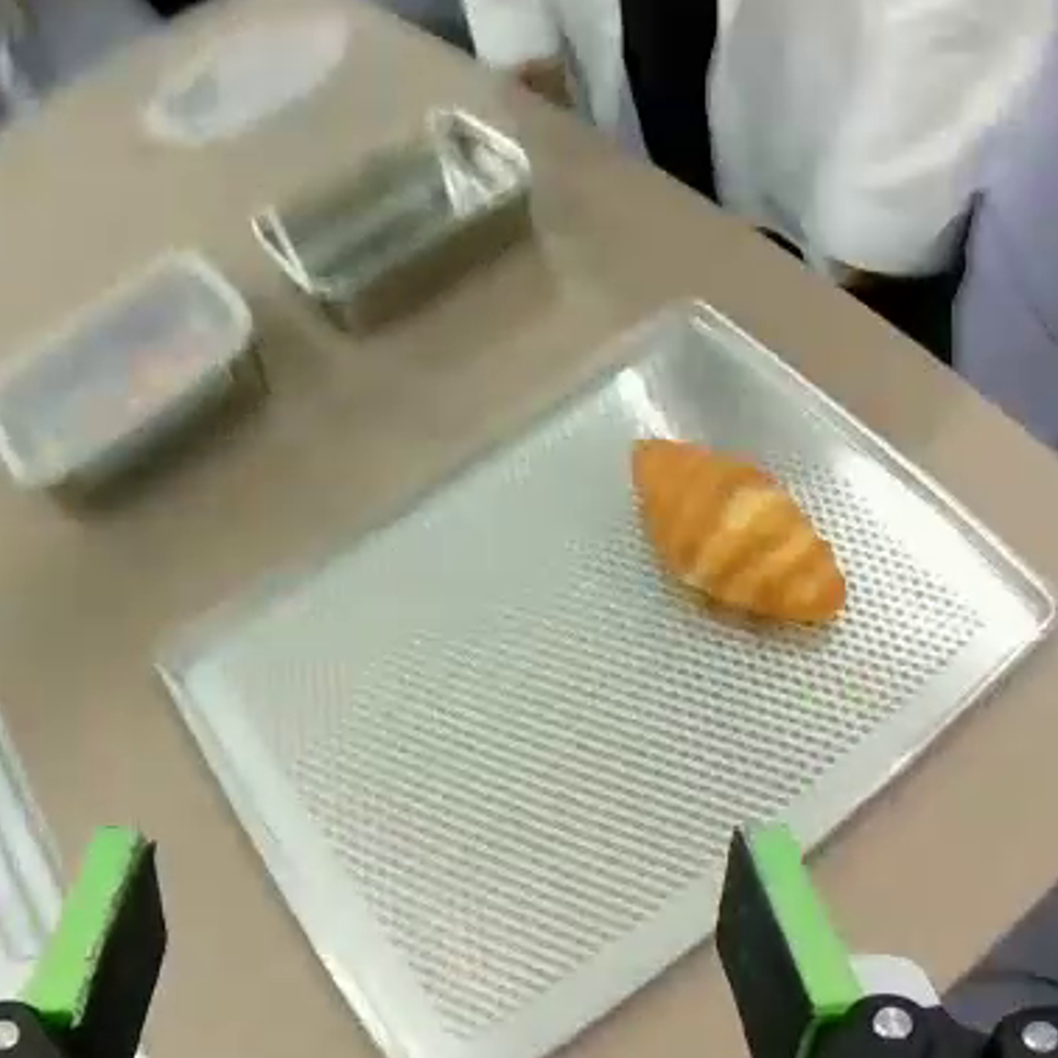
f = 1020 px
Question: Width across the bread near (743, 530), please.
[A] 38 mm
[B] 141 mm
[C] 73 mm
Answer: C

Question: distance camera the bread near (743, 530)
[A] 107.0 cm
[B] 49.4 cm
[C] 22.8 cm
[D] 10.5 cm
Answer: B

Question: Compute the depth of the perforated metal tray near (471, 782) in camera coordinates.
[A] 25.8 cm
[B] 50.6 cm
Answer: B

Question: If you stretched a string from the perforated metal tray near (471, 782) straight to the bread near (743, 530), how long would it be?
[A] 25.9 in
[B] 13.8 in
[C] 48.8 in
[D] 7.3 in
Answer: D

